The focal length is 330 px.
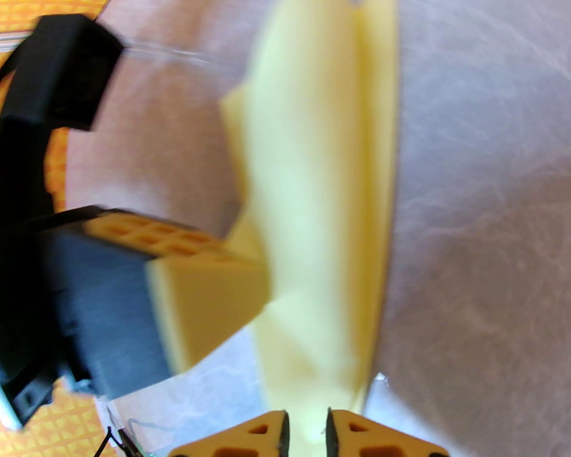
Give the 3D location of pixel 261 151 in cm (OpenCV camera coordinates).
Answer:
(-0.9, -2.9, 12.1)

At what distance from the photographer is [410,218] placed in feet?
0.280

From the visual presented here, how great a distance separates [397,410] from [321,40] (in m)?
0.127

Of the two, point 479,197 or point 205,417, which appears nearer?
point 479,197

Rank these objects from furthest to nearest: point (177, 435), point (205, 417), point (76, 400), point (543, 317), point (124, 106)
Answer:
point (76, 400)
point (124, 106)
point (177, 435)
point (205, 417)
point (543, 317)

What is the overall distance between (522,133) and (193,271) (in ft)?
0.310

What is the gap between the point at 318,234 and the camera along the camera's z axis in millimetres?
104

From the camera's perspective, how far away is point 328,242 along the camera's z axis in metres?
0.102

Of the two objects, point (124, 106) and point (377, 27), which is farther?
point (124, 106)

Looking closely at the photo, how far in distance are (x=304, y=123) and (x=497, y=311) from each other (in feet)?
0.272

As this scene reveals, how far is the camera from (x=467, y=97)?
71mm

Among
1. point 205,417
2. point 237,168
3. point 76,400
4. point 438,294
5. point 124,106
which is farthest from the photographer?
point 76,400

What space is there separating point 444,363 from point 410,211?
0.147ft

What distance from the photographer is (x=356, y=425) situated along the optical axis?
2.88 inches

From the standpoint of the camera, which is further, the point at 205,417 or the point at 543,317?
the point at 205,417

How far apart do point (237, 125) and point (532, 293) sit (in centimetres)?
12.3

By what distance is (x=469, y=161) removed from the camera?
7.3cm

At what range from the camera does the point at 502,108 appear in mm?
65

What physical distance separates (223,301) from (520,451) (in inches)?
4.14

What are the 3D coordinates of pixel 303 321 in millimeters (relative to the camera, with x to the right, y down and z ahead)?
(6, 32, 110)

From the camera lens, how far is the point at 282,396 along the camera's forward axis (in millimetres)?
123

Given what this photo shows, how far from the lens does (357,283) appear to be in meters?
0.097

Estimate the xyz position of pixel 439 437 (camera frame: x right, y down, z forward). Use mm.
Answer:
(48, 65, 78)
